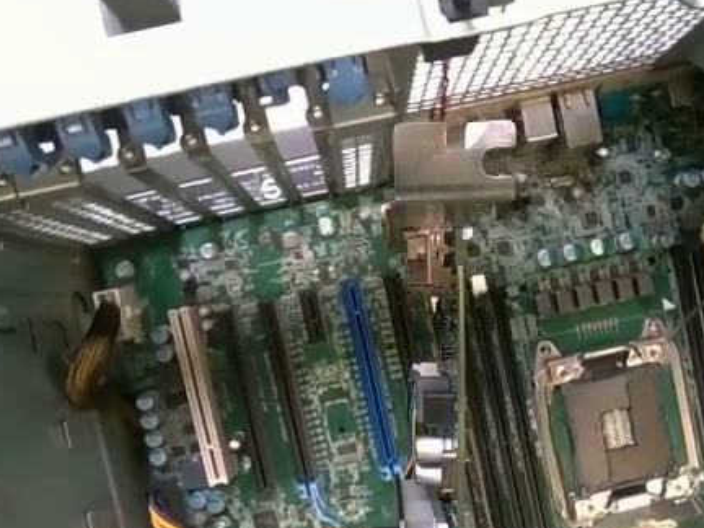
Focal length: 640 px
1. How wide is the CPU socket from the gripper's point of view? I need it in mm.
76
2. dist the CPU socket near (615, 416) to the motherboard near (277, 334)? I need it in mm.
171
